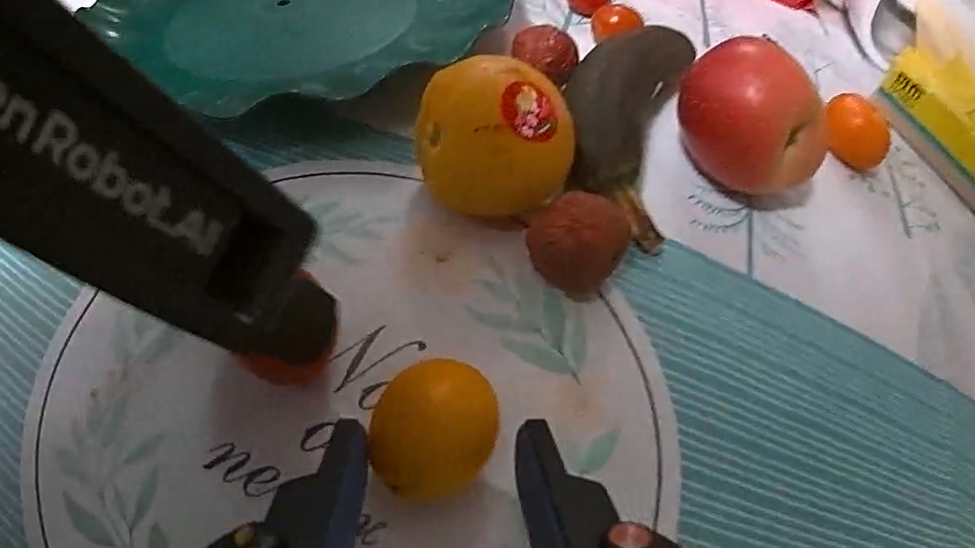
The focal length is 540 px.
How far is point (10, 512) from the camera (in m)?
0.116
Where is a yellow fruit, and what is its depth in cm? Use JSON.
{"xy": [494, 135], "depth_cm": 15.0}
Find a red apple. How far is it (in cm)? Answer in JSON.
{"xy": [748, 103], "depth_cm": 16.9}
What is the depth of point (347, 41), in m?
0.235
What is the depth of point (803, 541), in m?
0.129
